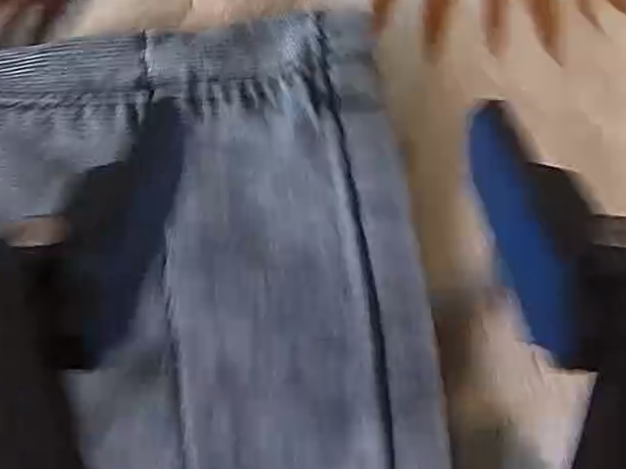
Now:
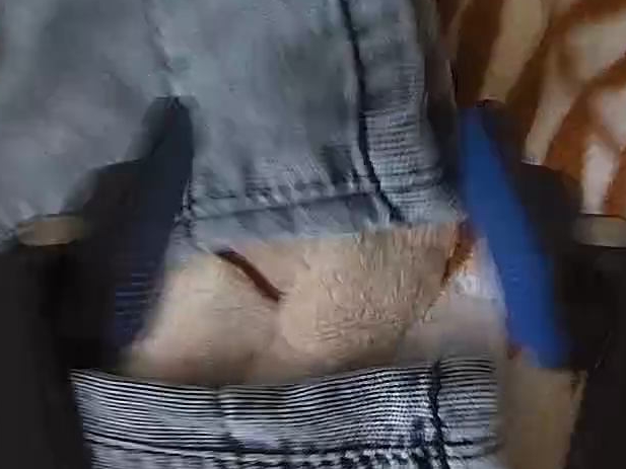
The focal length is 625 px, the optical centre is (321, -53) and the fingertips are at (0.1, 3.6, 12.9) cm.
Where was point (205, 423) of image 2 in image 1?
[125, 61]
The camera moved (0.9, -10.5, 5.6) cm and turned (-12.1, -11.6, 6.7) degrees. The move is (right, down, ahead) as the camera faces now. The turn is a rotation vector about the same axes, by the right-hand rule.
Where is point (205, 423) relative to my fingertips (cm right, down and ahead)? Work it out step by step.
Same point in image 1: (125, 61)
Lens distortion: too large to triangulate
Depth by eye ~ 11.3 cm
Right of the camera ~ -2.7 cm
Down from the camera ~ 11.2 cm
From the fingertips = (right, down, depth) - fingertips = (-2.7, 11.2, 11.3) - (0.1, 3.6, 12.9) = (-2.8, 7.6, -1.6) cm
Would closing now pinch that exact spot? no
